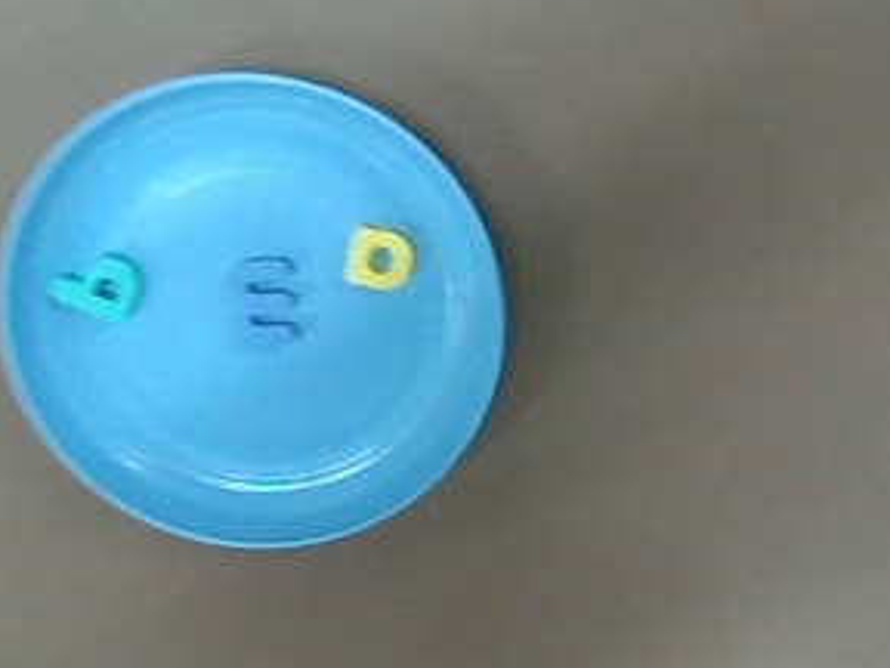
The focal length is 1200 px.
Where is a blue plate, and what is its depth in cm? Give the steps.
Location: (254, 301)
Opposite edges: (248, 75), (248, 545)
Apparent size = 545 − 75 = 470 px
True size ≈ 19.5 cm
Distance from the camera = focal length × true size / apparent size = 1200 × 19.5 / 470 = 49.8 cm
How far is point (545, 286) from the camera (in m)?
0.506
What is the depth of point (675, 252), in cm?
50.5
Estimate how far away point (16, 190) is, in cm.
47.4
